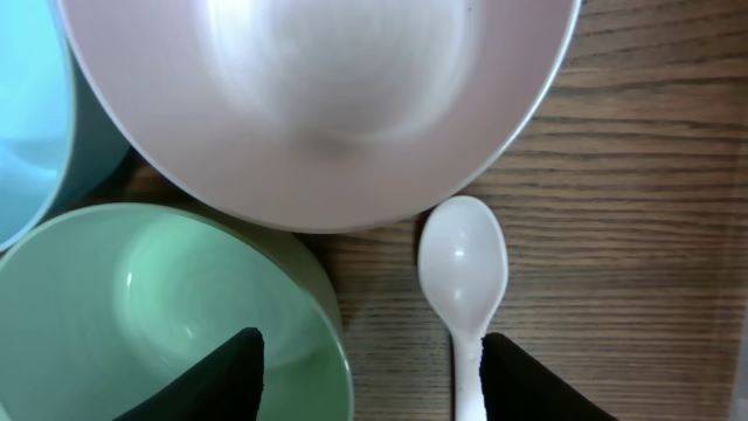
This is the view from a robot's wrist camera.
Measured at the fingertips, my distance to the blue bowl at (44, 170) is 151 millimetres.
